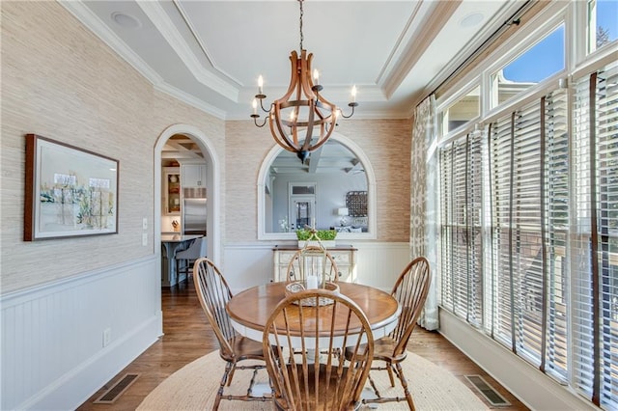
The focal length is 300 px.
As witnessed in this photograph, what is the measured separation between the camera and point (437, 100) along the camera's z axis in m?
3.46

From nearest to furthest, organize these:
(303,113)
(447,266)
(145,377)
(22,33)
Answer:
(22,33) < (145,377) < (447,266) < (303,113)

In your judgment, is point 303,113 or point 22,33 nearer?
point 22,33

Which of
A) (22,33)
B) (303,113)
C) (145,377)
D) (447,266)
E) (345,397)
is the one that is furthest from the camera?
(303,113)

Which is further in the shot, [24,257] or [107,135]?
[107,135]

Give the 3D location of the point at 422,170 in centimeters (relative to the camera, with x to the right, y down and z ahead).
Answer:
(137, -43, 358)

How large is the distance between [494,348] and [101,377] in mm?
3232

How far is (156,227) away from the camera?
130 inches

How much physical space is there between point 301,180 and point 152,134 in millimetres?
7102

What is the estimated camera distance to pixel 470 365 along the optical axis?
2678 millimetres

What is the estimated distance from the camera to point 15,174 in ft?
5.81

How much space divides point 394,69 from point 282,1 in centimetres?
161

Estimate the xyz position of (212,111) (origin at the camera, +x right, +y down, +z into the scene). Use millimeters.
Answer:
(-1354, -1327, 4176)

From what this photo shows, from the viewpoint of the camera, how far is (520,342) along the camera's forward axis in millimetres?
2180

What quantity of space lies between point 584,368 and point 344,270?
2.62m

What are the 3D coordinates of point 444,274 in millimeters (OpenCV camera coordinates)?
(1540, 784, 3363)

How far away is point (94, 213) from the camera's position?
2.35 metres

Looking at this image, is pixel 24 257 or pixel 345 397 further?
pixel 24 257

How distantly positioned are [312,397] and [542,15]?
2750mm

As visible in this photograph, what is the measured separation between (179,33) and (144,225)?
1.88m

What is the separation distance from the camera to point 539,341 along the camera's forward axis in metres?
2.00

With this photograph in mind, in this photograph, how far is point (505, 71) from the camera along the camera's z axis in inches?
96.9

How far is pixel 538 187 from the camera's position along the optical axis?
2006 mm
